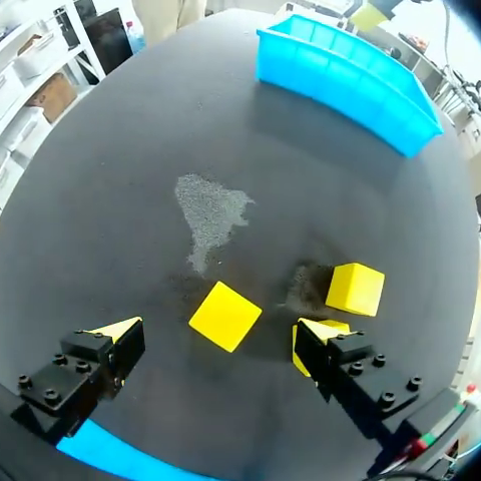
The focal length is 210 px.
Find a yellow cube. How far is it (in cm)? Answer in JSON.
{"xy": [226, 316], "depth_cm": 11.1}
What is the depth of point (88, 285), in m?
0.14
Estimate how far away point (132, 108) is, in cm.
18.5
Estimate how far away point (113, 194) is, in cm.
16.0
